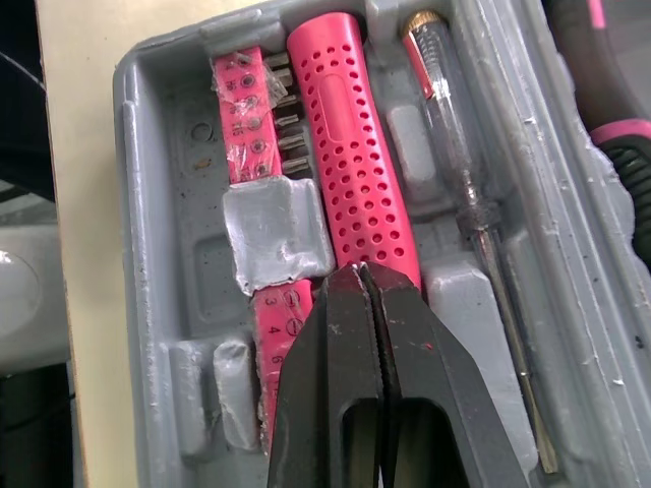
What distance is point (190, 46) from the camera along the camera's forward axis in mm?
129

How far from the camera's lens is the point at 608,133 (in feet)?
0.338

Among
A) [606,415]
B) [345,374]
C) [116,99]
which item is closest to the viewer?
[345,374]

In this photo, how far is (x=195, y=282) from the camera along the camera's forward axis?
5.06 inches

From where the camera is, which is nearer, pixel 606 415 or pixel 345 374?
pixel 345 374

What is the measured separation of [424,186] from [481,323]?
41 millimetres

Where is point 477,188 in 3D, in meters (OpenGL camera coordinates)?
(0.039, 0.014, -0.107)

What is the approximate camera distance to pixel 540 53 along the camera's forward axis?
4.30 inches

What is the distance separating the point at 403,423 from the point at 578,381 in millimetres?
55

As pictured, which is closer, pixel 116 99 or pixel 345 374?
pixel 345 374

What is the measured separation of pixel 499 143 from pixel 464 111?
14mm

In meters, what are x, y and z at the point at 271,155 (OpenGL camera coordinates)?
(-0.018, 0.026, -0.117)

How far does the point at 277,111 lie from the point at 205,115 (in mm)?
30

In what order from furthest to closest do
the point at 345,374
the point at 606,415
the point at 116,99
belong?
1. the point at 116,99
2. the point at 606,415
3. the point at 345,374

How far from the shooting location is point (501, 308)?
0.101m

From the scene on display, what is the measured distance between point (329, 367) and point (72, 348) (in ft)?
0.429

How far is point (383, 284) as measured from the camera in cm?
8.8

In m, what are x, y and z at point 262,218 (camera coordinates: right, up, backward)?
(-0.020, 0.007, -0.114)

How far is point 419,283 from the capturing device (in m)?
0.107

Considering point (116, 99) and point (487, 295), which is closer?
point (487, 295)

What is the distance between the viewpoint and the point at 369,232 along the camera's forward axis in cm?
10.7

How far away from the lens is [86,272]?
0.485 feet

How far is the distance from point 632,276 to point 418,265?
5.0 centimetres
